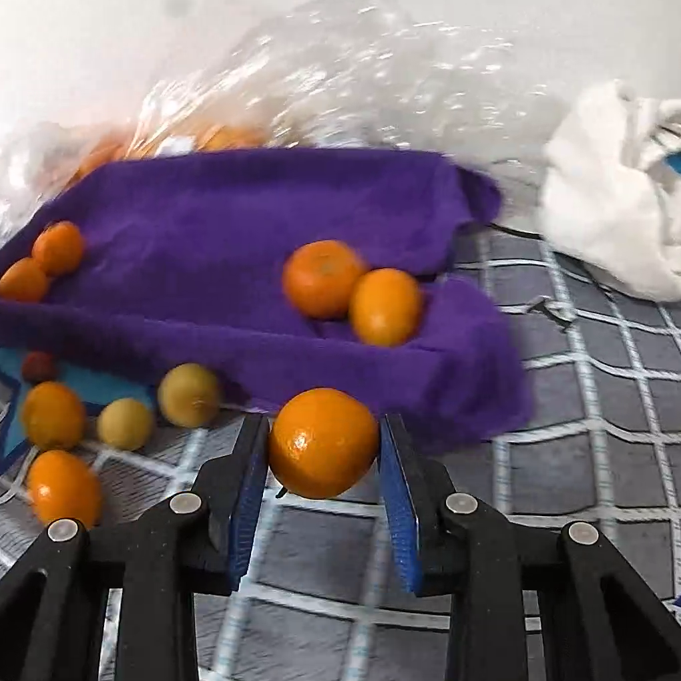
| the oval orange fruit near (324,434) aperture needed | 0.029 meters |
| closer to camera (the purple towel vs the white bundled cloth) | the white bundled cloth |
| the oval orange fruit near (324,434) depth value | 0.105 meters |
